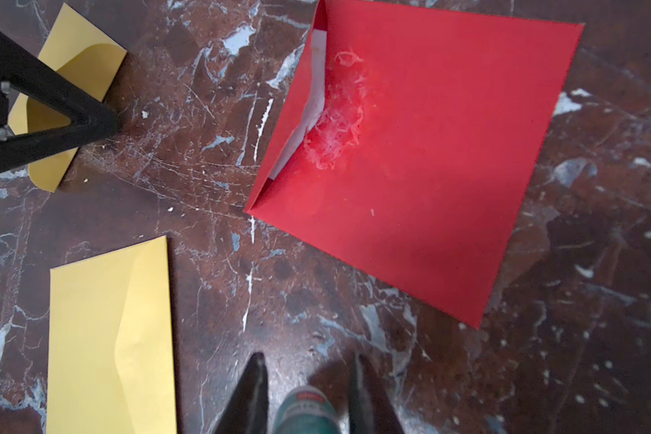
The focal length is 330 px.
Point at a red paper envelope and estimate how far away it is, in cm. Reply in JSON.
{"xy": [410, 129], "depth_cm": 14.0}
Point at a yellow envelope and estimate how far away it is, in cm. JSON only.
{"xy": [112, 389], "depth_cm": 18.7}
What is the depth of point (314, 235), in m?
0.150
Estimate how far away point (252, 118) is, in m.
0.179
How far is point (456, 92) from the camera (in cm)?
13.5
